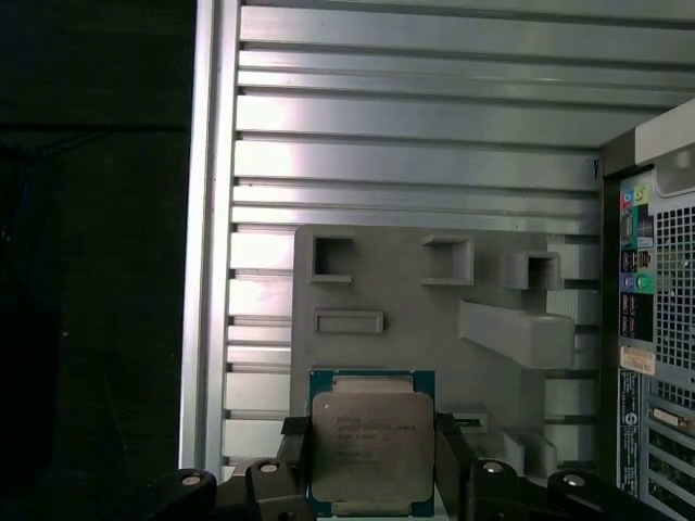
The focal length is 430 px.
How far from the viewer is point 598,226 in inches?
14.95

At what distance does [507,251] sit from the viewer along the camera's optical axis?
37.1cm

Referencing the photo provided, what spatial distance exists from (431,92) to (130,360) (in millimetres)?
1131

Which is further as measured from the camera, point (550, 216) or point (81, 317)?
point (81, 317)

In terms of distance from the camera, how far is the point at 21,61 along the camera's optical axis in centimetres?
118.7

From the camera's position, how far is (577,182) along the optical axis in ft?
1.247

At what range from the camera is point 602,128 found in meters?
0.382

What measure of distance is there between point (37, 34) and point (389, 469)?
1535 millimetres

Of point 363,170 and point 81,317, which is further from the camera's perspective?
point 81,317

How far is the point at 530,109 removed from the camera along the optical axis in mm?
381

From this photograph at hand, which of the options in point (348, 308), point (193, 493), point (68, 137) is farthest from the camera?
point (68, 137)

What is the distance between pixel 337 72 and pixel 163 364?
105.2 cm

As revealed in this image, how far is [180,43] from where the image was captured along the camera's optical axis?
47.21 inches

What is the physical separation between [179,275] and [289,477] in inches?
46.43

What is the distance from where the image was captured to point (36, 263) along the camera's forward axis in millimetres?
1181

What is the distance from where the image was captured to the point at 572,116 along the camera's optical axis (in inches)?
15.02

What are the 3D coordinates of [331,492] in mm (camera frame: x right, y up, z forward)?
(-5, -79, 148)

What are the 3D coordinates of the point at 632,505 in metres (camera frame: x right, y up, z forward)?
(0.065, -0.054, 0.096)

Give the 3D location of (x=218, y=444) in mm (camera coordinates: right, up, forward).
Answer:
(-107, -152, 364)

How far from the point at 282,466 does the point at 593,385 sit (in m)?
0.358

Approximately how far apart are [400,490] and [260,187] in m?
0.282

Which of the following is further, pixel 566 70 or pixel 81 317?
pixel 81 317

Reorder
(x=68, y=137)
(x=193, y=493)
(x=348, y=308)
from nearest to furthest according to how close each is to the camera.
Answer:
(x=193, y=493), (x=348, y=308), (x=68, y=137)
